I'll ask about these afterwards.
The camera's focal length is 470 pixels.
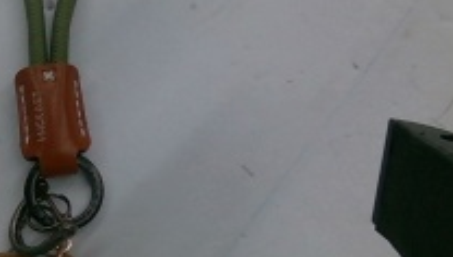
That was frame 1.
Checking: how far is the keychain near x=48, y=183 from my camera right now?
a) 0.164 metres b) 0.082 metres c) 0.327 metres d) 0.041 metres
a) 0.164 metres
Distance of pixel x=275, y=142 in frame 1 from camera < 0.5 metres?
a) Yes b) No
a) Yes
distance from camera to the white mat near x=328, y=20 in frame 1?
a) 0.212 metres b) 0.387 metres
a) 0.212 metres
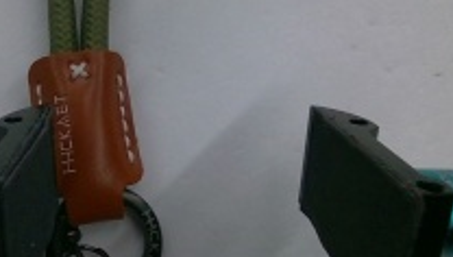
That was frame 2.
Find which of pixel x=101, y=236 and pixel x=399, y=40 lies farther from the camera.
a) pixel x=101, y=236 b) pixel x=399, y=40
b) pixel x=399, y=40
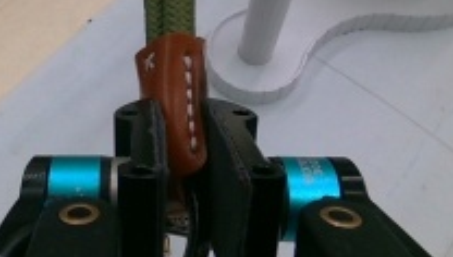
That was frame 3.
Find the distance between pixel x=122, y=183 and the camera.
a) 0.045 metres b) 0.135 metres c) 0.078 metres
c) 0.078 metres
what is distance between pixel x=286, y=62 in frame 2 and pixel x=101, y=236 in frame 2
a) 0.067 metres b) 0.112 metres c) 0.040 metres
a) 0.067 metres
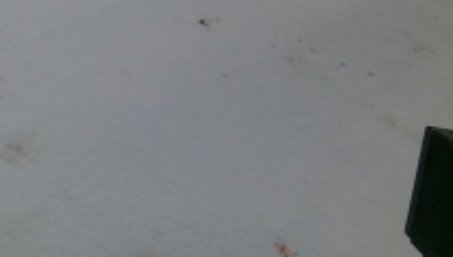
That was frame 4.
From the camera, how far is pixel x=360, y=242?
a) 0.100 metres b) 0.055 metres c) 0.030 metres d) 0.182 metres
d) 0.182 metres
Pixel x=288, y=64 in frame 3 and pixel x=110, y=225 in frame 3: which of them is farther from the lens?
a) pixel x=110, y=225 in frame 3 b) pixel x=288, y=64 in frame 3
b) pixel x=288, y=64 in frame 3
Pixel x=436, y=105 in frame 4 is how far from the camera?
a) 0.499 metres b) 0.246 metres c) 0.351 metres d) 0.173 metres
b) 0.246 metres
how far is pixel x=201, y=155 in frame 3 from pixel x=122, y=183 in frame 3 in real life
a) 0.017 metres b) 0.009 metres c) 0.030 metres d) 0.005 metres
c) 0.030 metres
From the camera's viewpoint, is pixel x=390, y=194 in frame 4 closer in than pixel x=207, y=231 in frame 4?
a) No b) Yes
a) No
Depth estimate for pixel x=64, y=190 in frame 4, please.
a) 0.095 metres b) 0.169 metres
b) 0.169 metres
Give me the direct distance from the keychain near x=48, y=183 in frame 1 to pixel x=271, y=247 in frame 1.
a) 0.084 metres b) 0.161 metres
a) 0.084 metres
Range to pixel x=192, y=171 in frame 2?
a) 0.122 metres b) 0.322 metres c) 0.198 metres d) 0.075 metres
a) 0.122 metres
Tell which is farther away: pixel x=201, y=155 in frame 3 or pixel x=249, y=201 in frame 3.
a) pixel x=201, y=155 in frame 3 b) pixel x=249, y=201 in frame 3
a) pixel x=201, y=155 in frame 3
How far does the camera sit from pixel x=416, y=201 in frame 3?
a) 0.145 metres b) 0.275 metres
b) 0.275 metres
